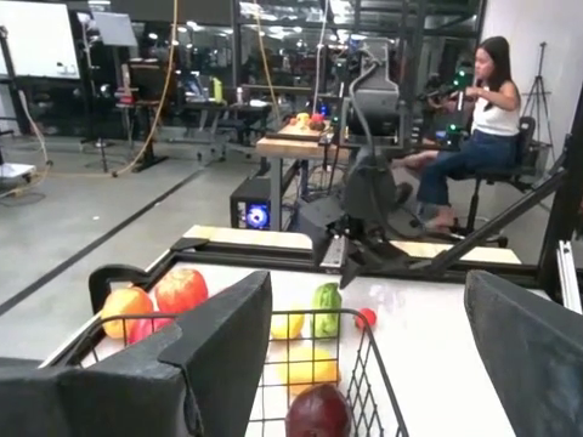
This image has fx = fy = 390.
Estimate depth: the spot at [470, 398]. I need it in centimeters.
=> 46.6
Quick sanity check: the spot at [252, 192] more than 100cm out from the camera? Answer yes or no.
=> Yes.
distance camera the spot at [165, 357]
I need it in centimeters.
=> 6.3
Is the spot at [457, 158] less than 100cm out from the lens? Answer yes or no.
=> No.
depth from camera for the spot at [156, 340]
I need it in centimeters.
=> 6.9
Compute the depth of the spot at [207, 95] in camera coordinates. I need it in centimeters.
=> 382.2
